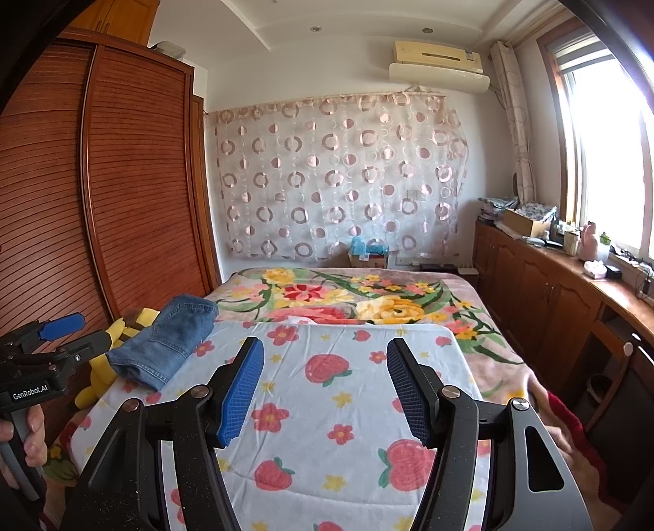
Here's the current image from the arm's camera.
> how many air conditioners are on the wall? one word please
one
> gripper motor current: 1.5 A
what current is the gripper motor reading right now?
the gripper motor current is 1.5 A.
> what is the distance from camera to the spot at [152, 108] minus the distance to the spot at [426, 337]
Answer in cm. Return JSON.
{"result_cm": 21.5}
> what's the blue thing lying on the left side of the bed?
folded denim clothing
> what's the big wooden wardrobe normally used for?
it's used for storing clothes and other belongings.
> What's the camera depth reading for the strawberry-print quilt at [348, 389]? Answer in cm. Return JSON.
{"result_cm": 42.3}
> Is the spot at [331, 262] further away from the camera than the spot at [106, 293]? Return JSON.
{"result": true}
